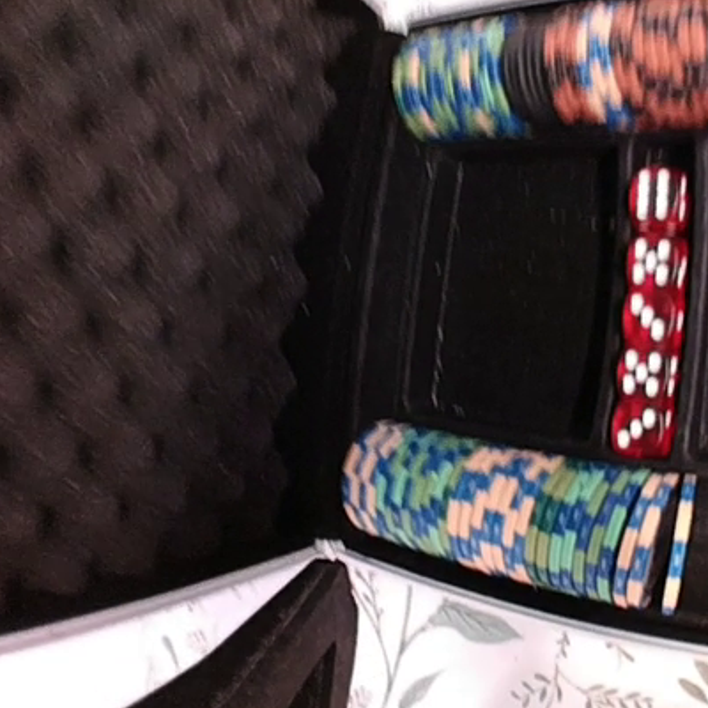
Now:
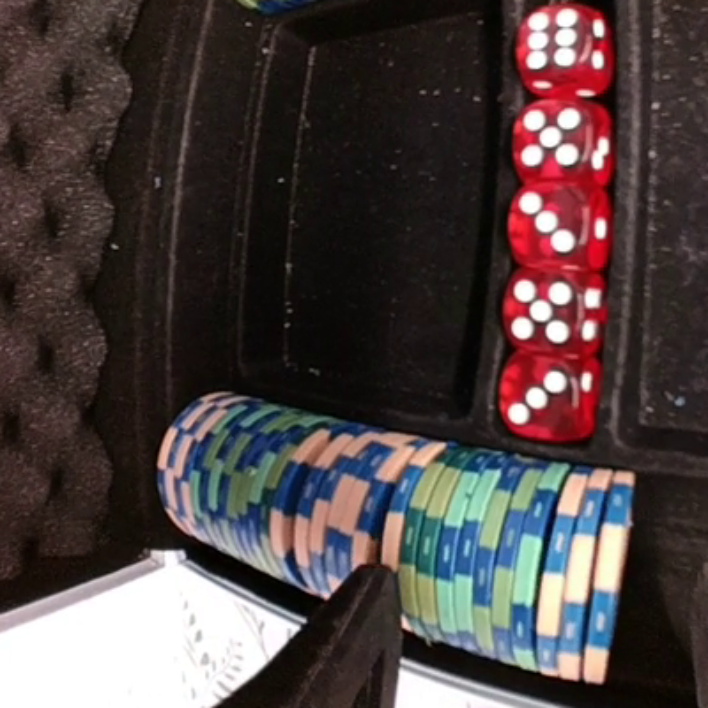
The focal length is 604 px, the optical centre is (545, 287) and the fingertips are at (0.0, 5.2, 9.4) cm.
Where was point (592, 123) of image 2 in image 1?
[677, 251]
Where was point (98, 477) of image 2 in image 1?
[277, 482]
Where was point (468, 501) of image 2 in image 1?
[580, 488]
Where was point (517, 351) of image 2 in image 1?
[624, 400]
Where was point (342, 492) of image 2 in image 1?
[498, 487]
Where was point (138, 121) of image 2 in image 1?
[329, 215]
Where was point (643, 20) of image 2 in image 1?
out of view
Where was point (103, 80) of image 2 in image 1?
[300, 181]
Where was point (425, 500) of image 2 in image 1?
[551, 488]
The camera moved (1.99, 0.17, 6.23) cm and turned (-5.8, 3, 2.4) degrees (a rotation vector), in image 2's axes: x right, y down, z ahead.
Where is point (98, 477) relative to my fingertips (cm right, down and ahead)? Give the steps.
Same point in image 1: (277, 482)
Lens distortion: too large to triangulate
Depth by eye ≈ 12.4 cm
Right of the camera ≈ -11.8 cm
Down from the camera ≈ 5.0 cm
From the fingertips = (right, down, depth) - fingertips = (-11.8, 5.0, 12.4) - (0.0, 5.2, 9.4) = (-11.8, -0.2, 3.0) cm
Between the fingers? no
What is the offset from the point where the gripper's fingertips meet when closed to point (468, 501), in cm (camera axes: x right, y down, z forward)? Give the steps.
Same point in image 1: (580, 488)
Lens distortion: too large to triangulate
Depth by eye ≈ 9.7 cm
Right of the camera ≈ -1.3 cm
Down from the camera ≈ 3.6 cm
From the fingertips = (right, down, depth) - fingertips = (-1.3, 3.6, 9.7) - (0.0, 5.2, 9.4) = (-1.3, -1.6, 0.3) cm
Between the fingers? maybe
